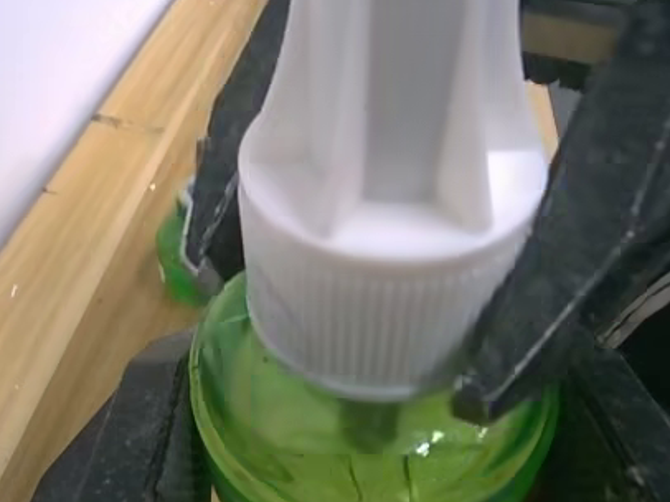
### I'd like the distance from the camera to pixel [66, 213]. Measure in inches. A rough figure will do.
13

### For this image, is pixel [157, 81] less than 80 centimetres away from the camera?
yes

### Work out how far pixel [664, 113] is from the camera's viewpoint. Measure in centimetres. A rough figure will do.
6

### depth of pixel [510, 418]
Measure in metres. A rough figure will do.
0.07

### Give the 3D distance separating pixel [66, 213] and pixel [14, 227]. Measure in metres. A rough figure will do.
0.03

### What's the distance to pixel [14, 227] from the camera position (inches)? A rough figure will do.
13

